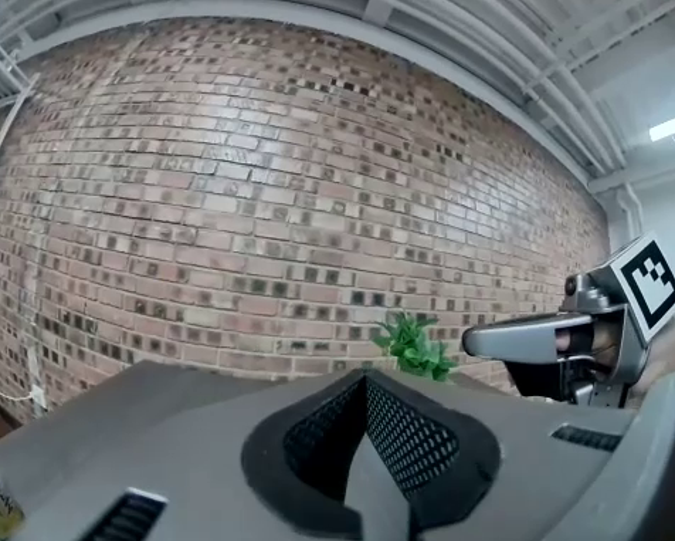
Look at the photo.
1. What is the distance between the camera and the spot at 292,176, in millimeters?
696 millimetres.
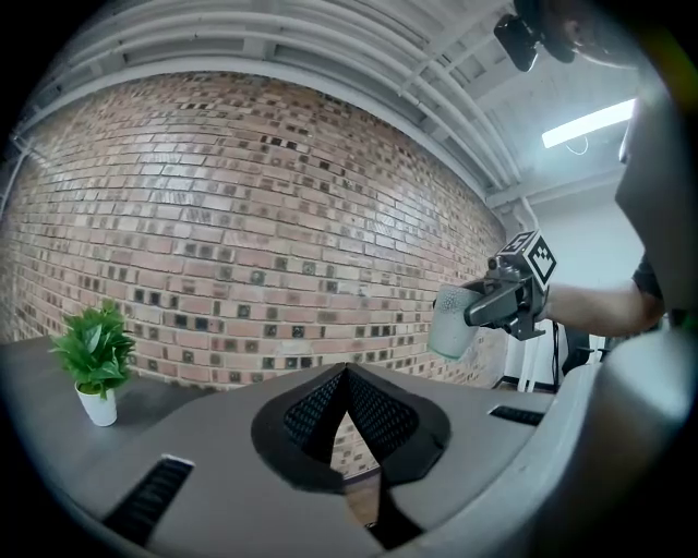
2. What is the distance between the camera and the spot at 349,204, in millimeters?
702 millimetres.
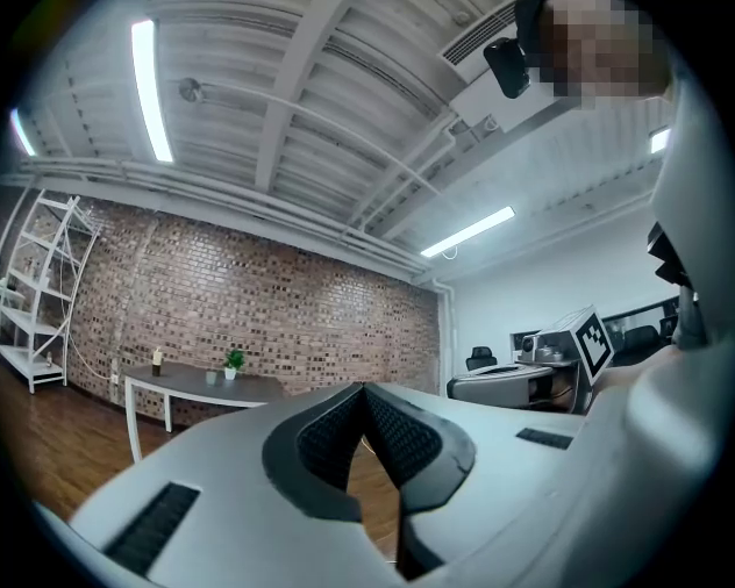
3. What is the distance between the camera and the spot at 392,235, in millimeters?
2332 millimetres.
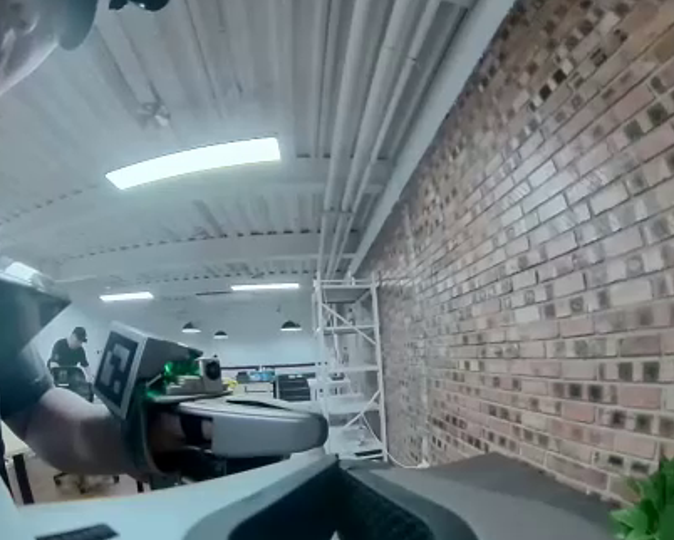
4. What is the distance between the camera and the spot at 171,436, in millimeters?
136 millimetres.
